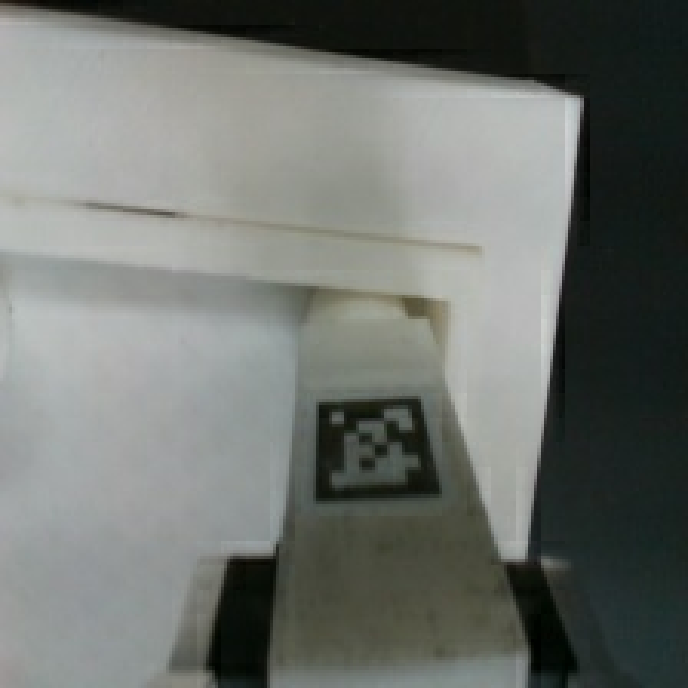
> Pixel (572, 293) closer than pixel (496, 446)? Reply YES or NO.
NO
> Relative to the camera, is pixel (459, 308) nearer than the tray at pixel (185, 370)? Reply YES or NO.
YES
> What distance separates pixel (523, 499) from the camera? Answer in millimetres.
Depth: 129 mm.
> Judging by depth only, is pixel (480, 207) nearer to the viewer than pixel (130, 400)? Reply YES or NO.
YES
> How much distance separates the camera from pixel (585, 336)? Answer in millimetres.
The depth is 152 mm.
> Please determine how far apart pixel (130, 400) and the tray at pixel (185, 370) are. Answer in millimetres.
Approximately 18 mm.
